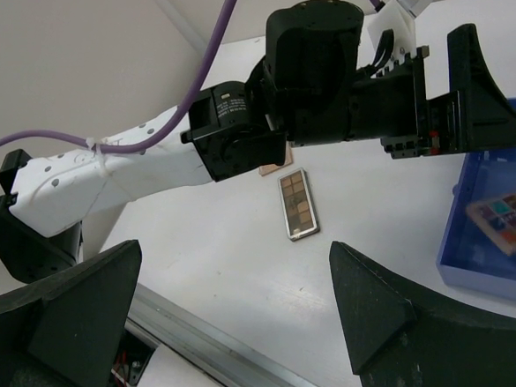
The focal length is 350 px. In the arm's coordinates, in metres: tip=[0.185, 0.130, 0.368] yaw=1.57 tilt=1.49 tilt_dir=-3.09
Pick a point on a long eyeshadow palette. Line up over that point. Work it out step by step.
Long eyeshadow palette: at (497, 216)
Spot straight below the gripper: (410, 368)
Gap right in the picture ≈ 0.137 m
Gap up in the picture ≈ 0.143 m
Picture right, in the arm's axes = (cos(yaw), sin(yaw)) = (cos(1.57), sin(1.57)) = (0.001, 1.000)
Picture up, in the arm's axes = (-sin(yaw), cos(yaw)) = (-1.000, 0.001)
Move = gap right * picture right + gap up * picture up = 0.137 * (0.001, 1.000) + 0.143 * (-1.000, 0.001) = (-0.143, 0.137) m
Target = tip + move = (0.185, 0.130) + (-0.143, 0.137) = (0.042, 0.267) m
Length of the move = sqrt((-0.143)^2 + 0.137^2) = 0.198 m
Lined up already (within 0.02 m)? 0.198 >= 0.02, so no
